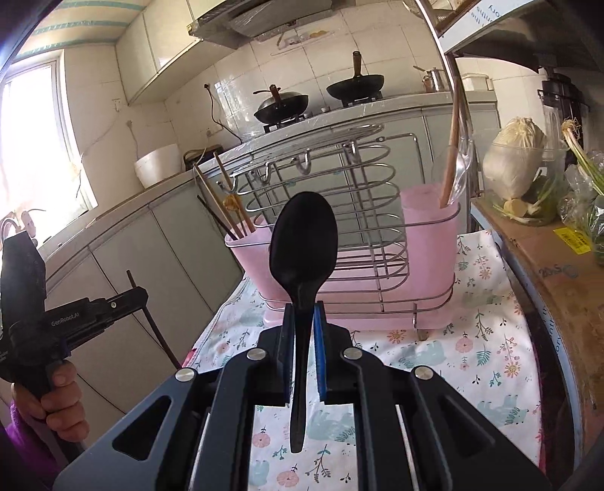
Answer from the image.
quick q: the spot at <365, 73> under 65cm from the cam? (yes/no)
Answer: No.
Check which of the spot at <417, 206> and the spot at <178, 102> is farther from the camera.
Answer: The spot at <178, 102>.
Which is closest to the camera between the spot at <469, 315> and the spot at <244, 433>?
Answer: The spot at <244, 433>.
Find the distance between the spot at <157, 152> and the camera. Use centimetres.
Answer: 114.0cm.
How far is the spot at <192, 139> from me, looking through this camera (centimetres)?
Answer: 163.9cm.
